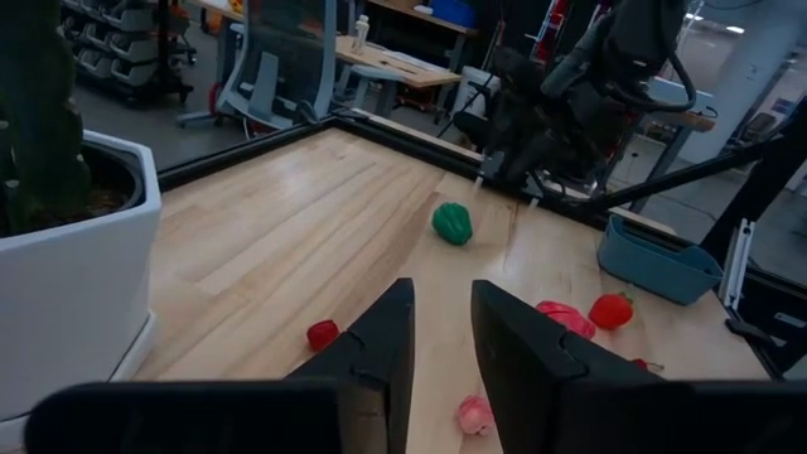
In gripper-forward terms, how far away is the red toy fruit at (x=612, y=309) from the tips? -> Approx. 31.1 cm.
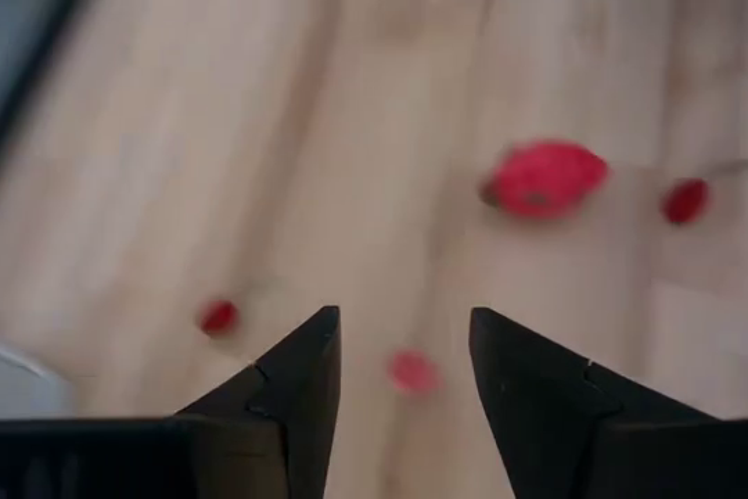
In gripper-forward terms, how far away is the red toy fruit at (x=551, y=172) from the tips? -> Approx. 16.6 cm.
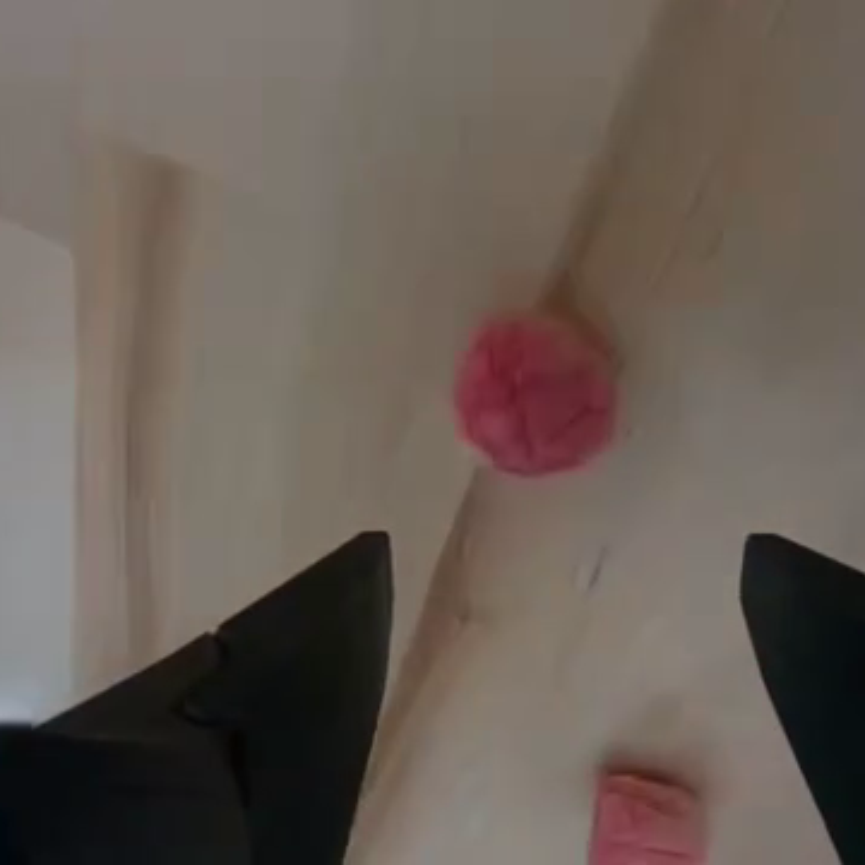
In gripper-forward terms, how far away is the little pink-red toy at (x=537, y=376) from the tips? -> Approx. 2.9 cm.
